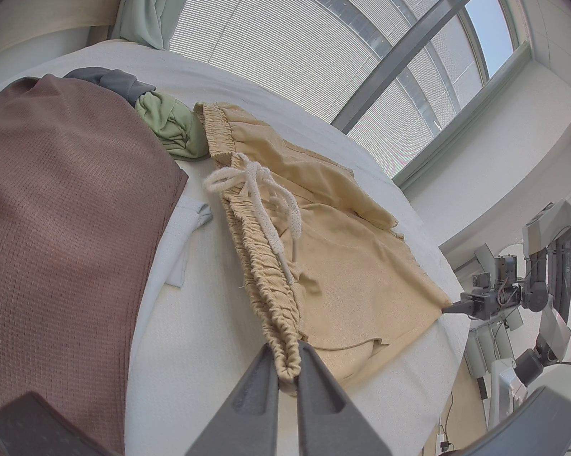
- The point at (244, 179) or the point at (335, 153): which one is nearer the camera?
- the point at (244, 179)
- Need the camera-distance difference: the point at (374, 143) minus the point at (382, 383). Spell it out.
- one hundred thirty-six centimetres
- In this picture, how far from the camera is the point at (142, 378)? Spell it out.
- seven centimetres
- Checking: how far is the point at (414, 174) from my camera right now? Spell it out.
- one hundred seventy-two centimetres
- Where along the depth axis is the point at (397, 348), counting from the camera? Spell it out.
- nineteen centimetres
- how far between the point at (142, 378) and the point at (414, 174)
Spell it out.
- two hundred thirty centimetres
